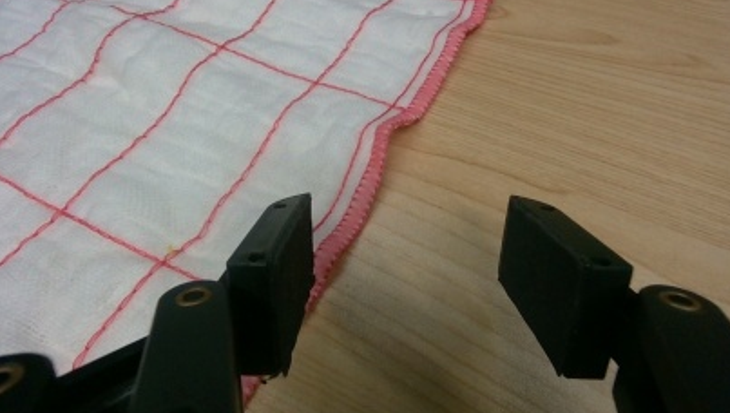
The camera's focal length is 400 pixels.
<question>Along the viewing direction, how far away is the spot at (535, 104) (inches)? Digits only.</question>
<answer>6.2</answer>
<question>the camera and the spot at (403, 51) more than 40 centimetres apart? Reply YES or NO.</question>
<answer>NO</answer>
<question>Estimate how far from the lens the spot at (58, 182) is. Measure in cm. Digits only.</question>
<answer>14.5</answer>
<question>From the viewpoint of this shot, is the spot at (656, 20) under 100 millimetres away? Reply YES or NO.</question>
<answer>NO</answer>
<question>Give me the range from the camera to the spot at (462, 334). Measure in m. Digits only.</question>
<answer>0.112</answer>
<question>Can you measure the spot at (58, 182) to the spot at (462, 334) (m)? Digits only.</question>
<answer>0.151</answer>
